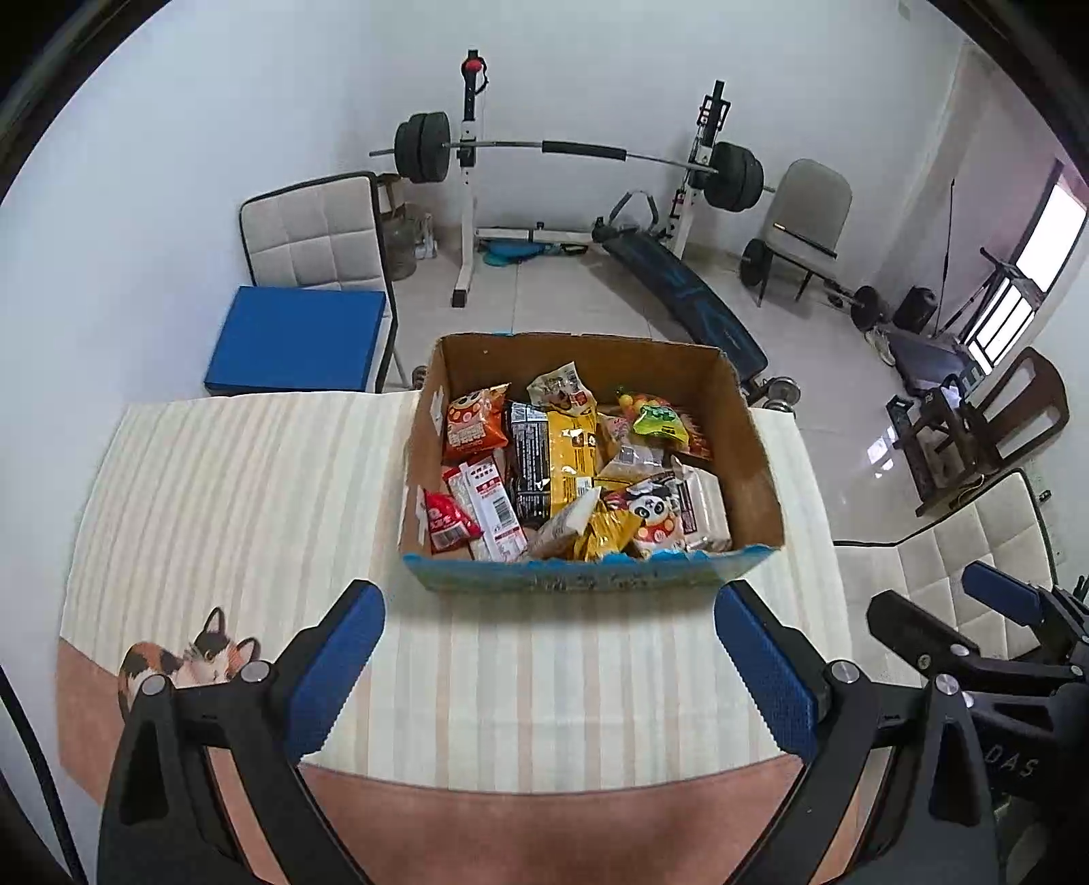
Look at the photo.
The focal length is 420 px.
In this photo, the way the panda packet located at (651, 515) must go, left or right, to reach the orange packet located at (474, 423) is left.
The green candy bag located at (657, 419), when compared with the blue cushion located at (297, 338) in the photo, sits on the right.
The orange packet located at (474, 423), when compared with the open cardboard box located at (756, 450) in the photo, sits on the left.
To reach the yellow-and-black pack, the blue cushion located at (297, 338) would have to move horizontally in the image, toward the right.
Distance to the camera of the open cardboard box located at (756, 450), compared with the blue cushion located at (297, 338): closer.
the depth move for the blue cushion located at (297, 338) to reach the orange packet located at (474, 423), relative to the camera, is closer
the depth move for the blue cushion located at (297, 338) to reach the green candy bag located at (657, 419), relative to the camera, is closer
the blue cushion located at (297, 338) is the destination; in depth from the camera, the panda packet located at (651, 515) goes farther
